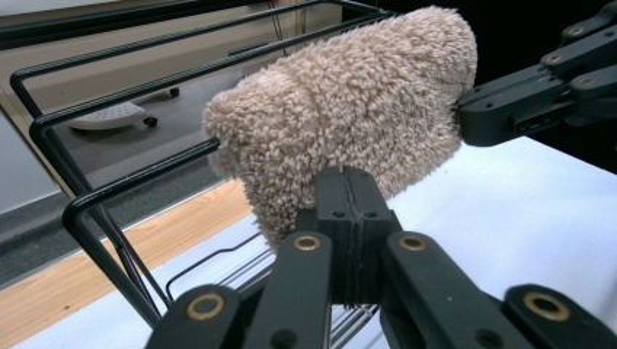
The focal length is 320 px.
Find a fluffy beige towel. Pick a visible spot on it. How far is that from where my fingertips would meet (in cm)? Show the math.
Where the fingertips would meet: at (335, 195), depth ≈ 11.4 cm
Fluffy beige towel: at (348, 105), depth ≈ 11.6 cm
Forward = object depth − fingertip depth = 11.6 − 11.4 = 0.2 cm
Right of the fingertips ≈ 0.5 cm
Down from the fingertips ≈ -3.3 cm
Total distance = √(forward² + right² + down²) = √(0.2² + 0.5² + (-3.3)²) = 3.3 cm
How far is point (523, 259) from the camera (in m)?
0.372
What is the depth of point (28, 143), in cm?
107.1
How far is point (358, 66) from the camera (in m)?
0.118
